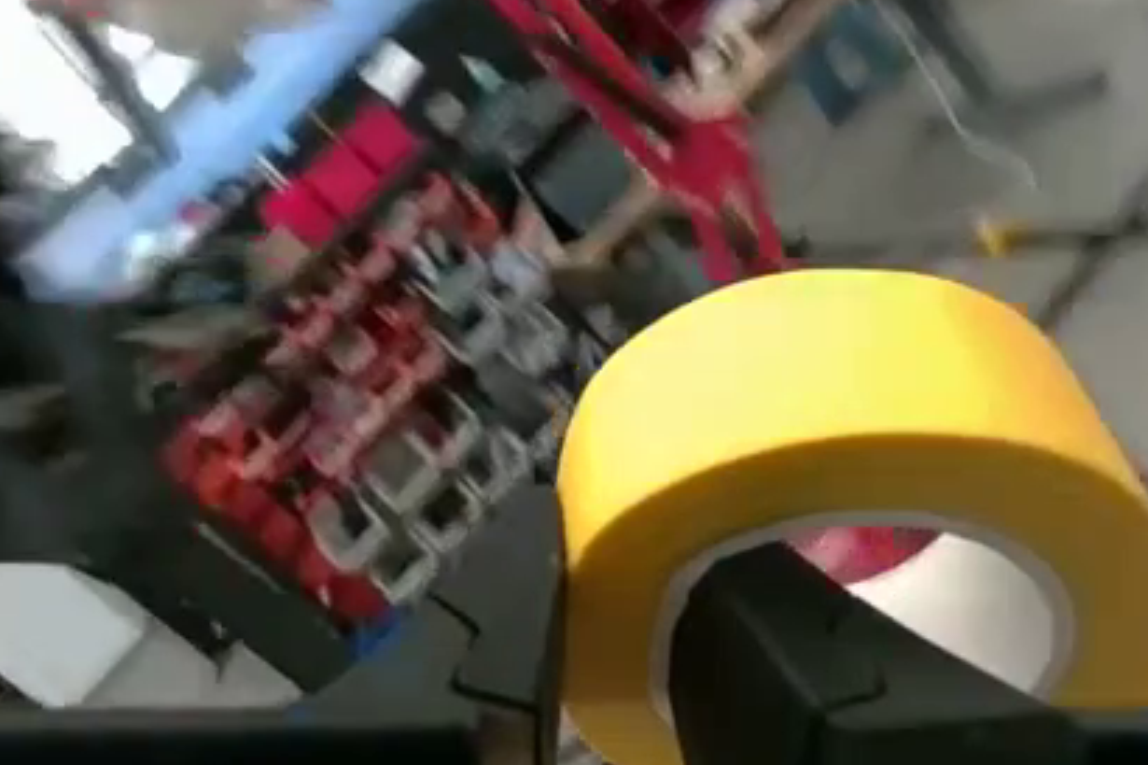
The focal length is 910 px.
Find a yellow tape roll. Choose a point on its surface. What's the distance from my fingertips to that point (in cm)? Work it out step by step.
Where the fingertips would meet: pixel (601, 518), depth ~ 10.9 cm
Yellow tape roll: pixel (833, 399), depth ~ 7.7 cm
Ahead = object depth - fingertip depth = 7.7 - 10.9 = -3.2 cm
Right of the fingertips ~ 1.7 cm
Down from the fingertips ~ -1.5 cm
Straight-line distance = sqrt(ahead**2 + right**2 + down**2) = sqrt((-3.2)**2 + 1.7**2 + (-1.5)**2) = 3.9 cm
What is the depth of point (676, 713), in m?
0.092
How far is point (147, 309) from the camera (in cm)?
28.1
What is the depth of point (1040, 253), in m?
2.345
